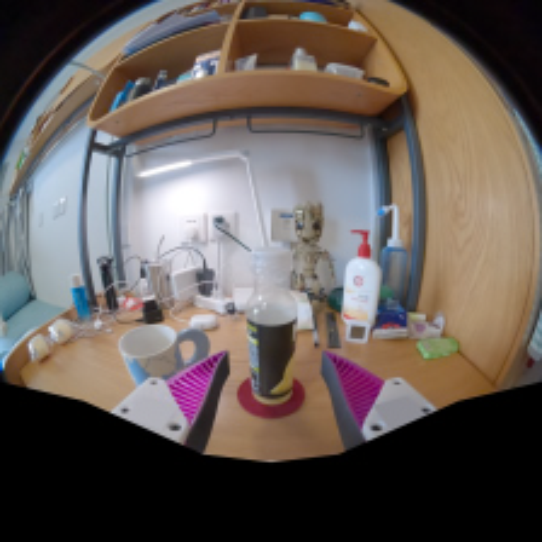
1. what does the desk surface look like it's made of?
light wood
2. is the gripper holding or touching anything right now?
nothing, its jaws are open
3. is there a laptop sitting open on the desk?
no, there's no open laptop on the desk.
4. What distance separates the wooden shelf at (243,93) from the round red coaster at (272,410)?
58.3cm
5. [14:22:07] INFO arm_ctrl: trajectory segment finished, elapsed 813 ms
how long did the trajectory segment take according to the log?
the log says it took 813 ms.
